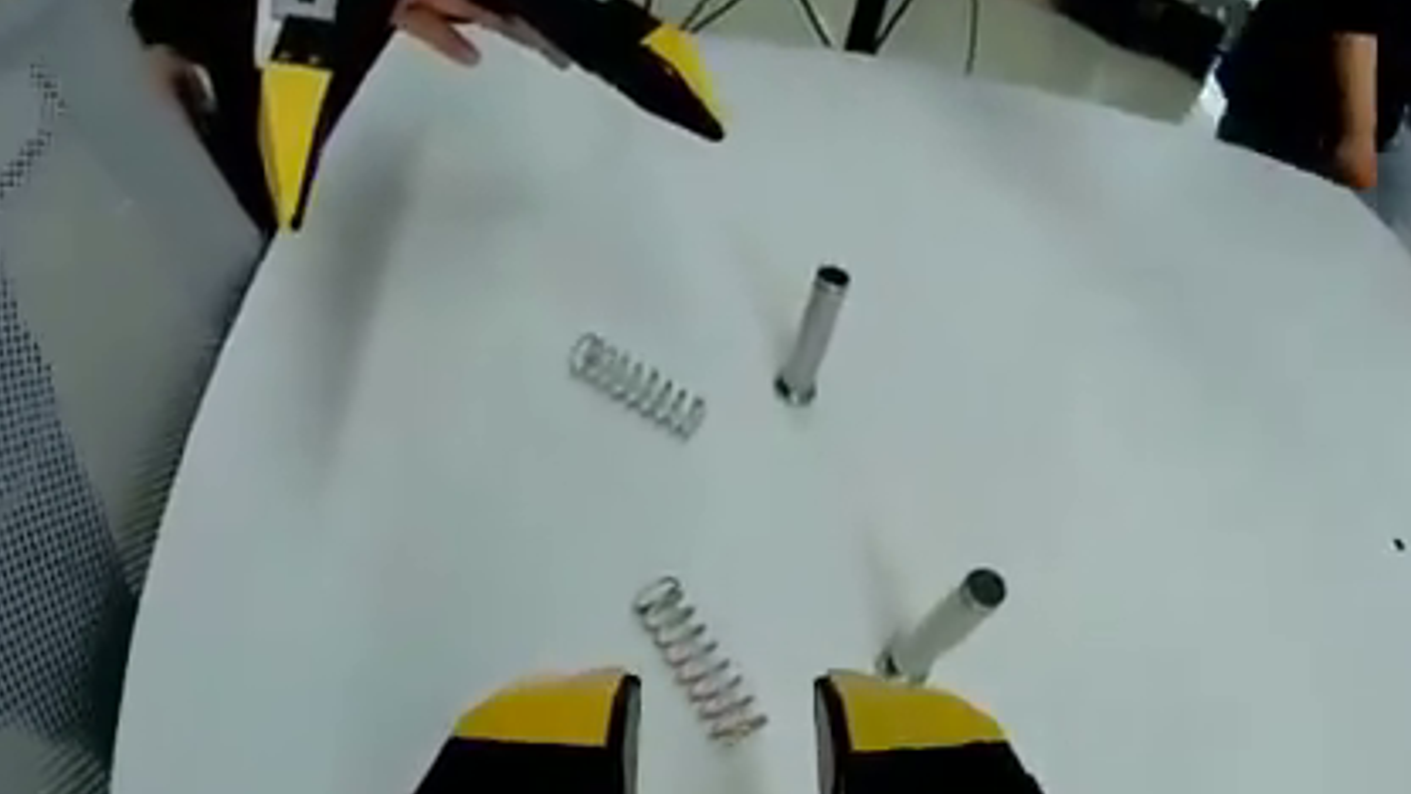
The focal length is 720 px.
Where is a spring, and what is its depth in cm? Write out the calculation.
Position in the image: (598, 364)
Opposite edges: (573, 348), (701, 425)
Apparent span = sqrt((701 - 573)^2 + (425 - 348)^2) = 149 px
Actual span: about 5.9 cm
Distance from the camera = focal length * actual span / apparent span = 720 * 5.9 / 149 = 28.5 cm
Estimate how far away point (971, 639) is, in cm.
21.6
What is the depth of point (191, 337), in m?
0.244
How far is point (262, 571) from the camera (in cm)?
18.8
